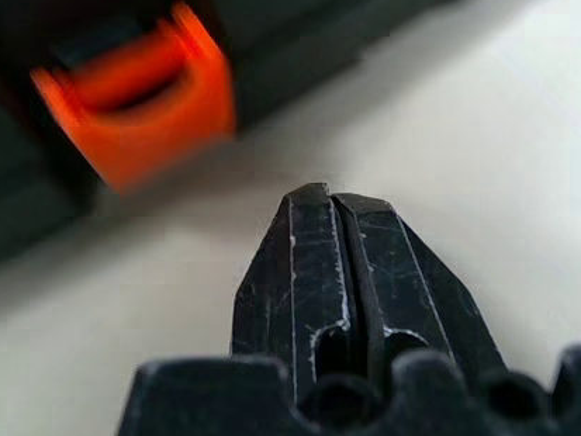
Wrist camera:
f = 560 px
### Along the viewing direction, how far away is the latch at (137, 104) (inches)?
3.6 in.

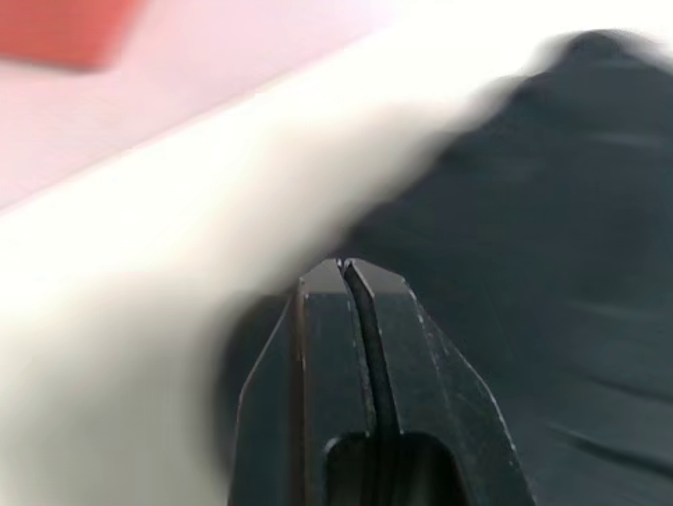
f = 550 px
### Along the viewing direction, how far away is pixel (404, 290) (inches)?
3.1 in.

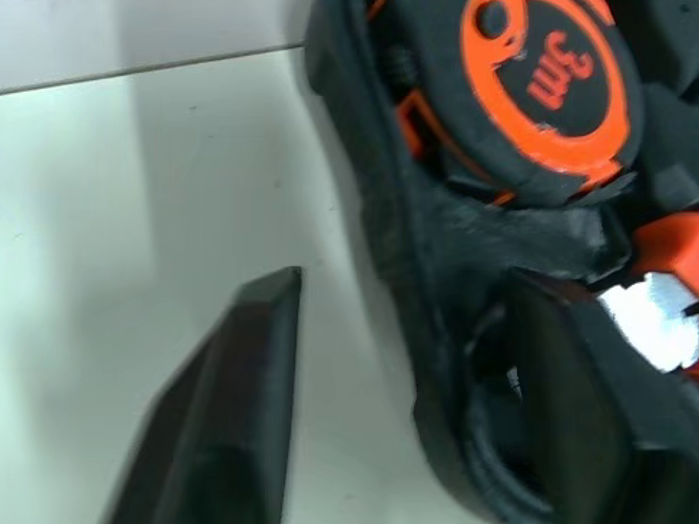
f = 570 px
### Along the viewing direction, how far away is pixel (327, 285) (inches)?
4.6 in.

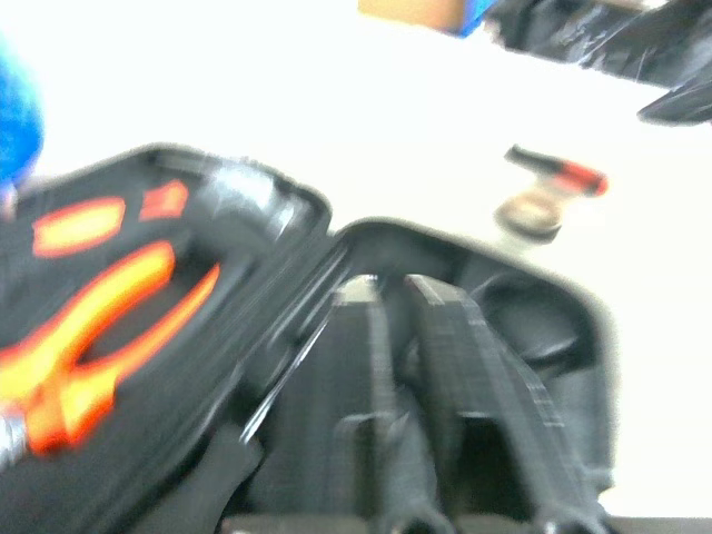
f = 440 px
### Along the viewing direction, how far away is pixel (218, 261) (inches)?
7.9 in.

